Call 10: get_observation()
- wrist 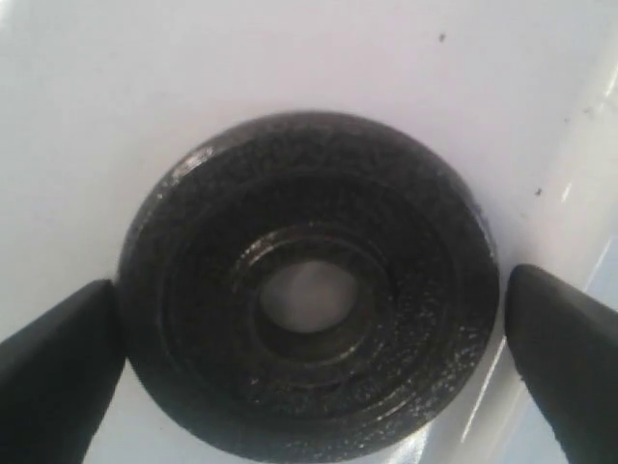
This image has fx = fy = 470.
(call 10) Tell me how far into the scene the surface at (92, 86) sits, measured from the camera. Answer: 11.3 centimeters
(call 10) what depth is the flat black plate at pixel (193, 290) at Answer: 10.8 centimeters
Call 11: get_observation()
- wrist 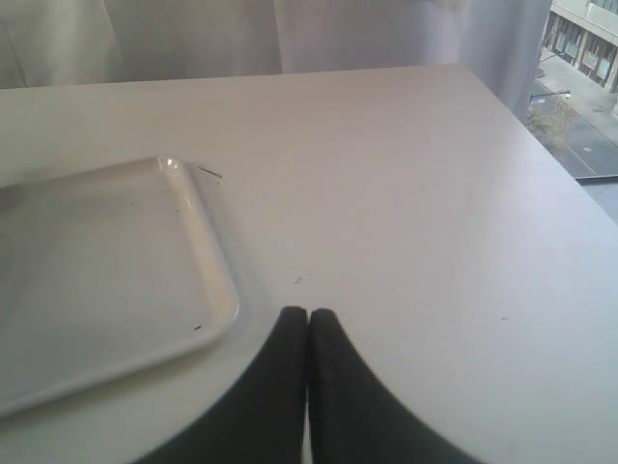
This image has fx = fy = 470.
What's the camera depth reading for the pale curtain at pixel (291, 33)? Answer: 70.7 centimeters
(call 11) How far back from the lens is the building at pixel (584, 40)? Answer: 207.1 centimeters
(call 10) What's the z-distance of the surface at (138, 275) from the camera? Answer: 10.6 centimeters
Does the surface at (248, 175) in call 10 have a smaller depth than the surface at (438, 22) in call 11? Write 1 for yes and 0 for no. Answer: 1
